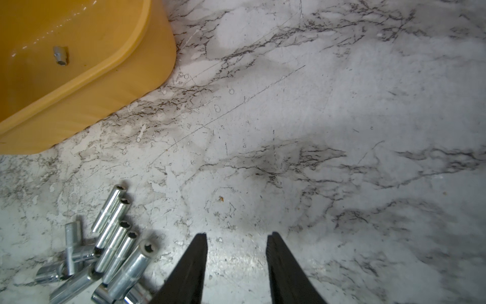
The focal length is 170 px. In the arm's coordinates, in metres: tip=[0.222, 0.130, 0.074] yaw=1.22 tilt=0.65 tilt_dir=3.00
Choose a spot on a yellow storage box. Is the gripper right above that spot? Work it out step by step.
Yellow storage box: at (114, 37)
Going straight down, the gripper lands at: (249, 219)
Gap right in the picture ≈ -0.161 m
Gap up in the picture ≈ 0.189 m
Picture right, in the arm's axes = (cos(yaw), sin(yaw)) = (cos(1.22), sin(1.22)) = (0.344, 0.939)
Picture up, in the arm's axes = (-sin(yaw), cos(yaw)) = (-0.939, 0.344)
Move = gap right · picture right + gap up · picture up = -0.161 · (0.344, 0.939) + 0.189 · (-0.939, 0.344) = (-0.233, -0.086) m
New position = tip + move = (0.222, 0.130) + (-0.233, -0.086) = (-0.011, 0.044) m
Distance to move = √((-0.233)² + (-0.086)²) = 0.248 m
Lined up (within 0.02 m)? 0.248 ≥ 0.02, so no
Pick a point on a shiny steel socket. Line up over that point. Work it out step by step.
Shiny steel socket: at (132, 269)
Going straight down, the gripper lands at: (249, 219)
Gap right in the picture ≈ -0.105 m
Gap up in the picture ≈ -0.042 m
Picture right, in the arm's axes = (cos(yaw), sin(yaw)) = (cos(1.22), sin(1.22)) = (0.344, 0.939)
Picture up, in the arm's axes = (-sin(yaw), cos(yaw)) = (-0.939, 0.344)
Move = gap right · picture right + gap up · picture up = -0.105 · (0.344, 0.939) + (-0.042) · (-0.939, 0.344) = (0.003, -0.113) m
New position = tip + move = (0.222, 0.130) + (0.003, -0.113) = (0.225, 0.017) m
Distance to move = √(0.003² + (-0.113)²) = 0.113 m
Lined up already (within 0.02 m)? 0.113 ≥ 0.02, so no
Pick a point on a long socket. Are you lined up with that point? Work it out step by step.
Long socket: at (102, 265)
Going straight down, the gripper lands at: (249, 219)
Gap right in the picture ≈ -0.144 m
Gap up in the picture ≈ -0.044 m
Picture right, in the arm's axes = (cos(yaw), sin(yaw)) = (cos(1.22), sin(1.22)) = (0.344, 0.939)
Picture up, in the arm's axes = (-sin(yaw), cos(yaw)) = (-0.939, 0.344)
Move = gap right · picture right + gap up · picture up = -0.144 · (0.344, 0.939) + (-0.044) · (-0.939, 0.344) = (-0.008, -0.150) m
New position = tip + move = (0.222, 0.130) + (-0.008, -0.150) = (0.214, -0.020) m
Distance to move = √((-0.008)² + (-0.150)²) = 0.150 m
Lined up (within 0.02 m)? 0.150 ≥ 0.02, so no
